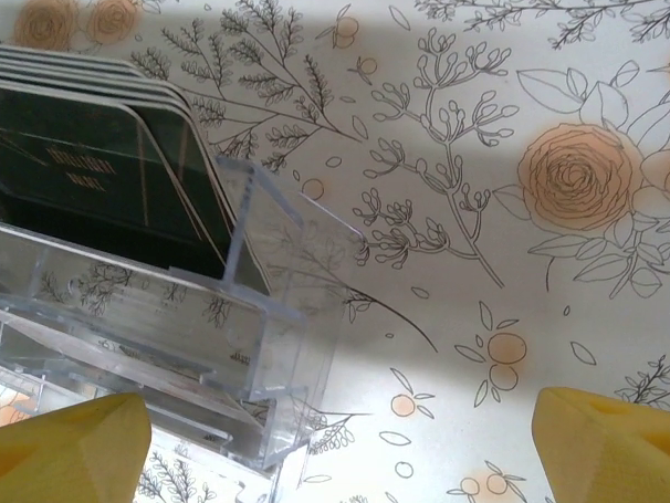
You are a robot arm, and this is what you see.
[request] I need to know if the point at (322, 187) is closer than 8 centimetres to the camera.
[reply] No
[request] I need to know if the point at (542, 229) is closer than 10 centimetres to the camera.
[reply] No
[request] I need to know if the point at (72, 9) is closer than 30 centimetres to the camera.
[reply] Yes
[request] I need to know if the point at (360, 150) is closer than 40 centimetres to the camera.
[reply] Yes
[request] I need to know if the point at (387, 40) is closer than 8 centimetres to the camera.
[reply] No
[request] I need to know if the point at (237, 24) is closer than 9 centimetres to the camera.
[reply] No
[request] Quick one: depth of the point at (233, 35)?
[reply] I'd say 19.1 centimetres.
